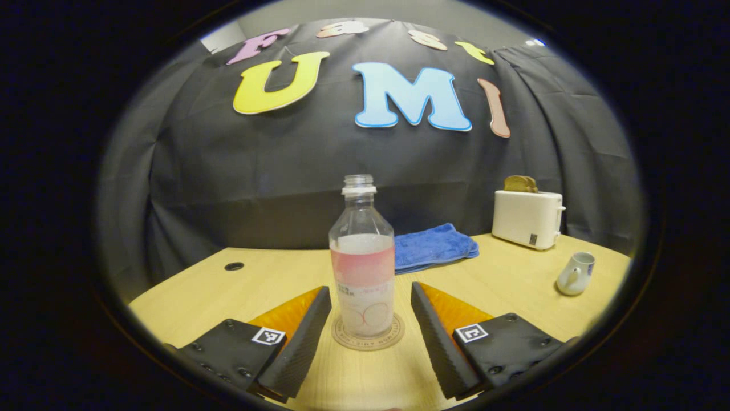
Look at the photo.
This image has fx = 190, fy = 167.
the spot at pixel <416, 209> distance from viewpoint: 0.526 m
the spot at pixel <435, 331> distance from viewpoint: 0.073 m
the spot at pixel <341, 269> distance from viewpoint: 0.157 m
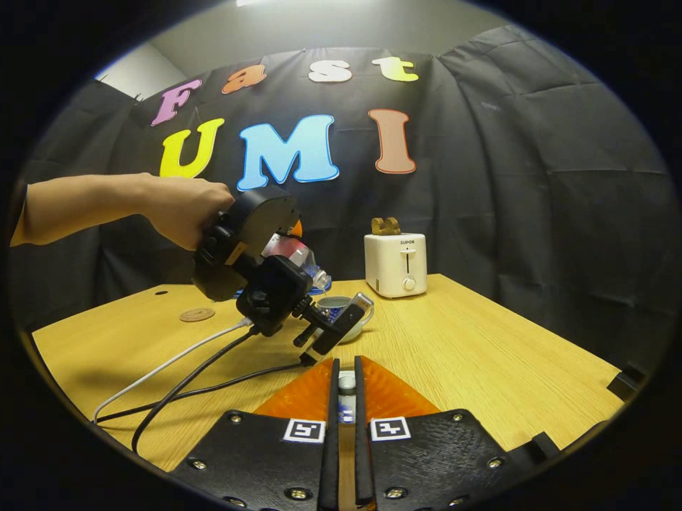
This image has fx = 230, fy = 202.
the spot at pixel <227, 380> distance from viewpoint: 0.210 m
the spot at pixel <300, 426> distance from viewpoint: 0.060 m
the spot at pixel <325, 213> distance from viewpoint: 0.730 m
